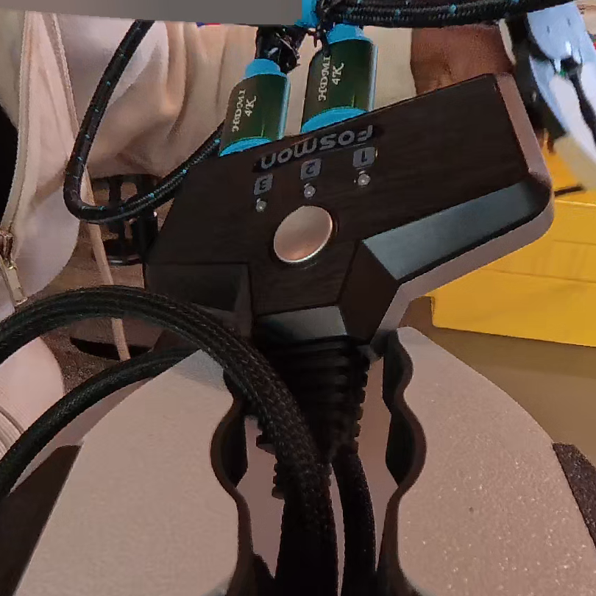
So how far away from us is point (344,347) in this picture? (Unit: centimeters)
Roughly 12.4 cm.
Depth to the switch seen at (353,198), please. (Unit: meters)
Close to 0.126 m.
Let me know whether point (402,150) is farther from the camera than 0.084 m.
yes
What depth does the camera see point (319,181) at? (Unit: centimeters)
It's 13.2 cm away.
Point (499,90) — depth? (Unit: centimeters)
Estimated at 12.5 cm.
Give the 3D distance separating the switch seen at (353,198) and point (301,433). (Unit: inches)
Looks like 2.0 in.
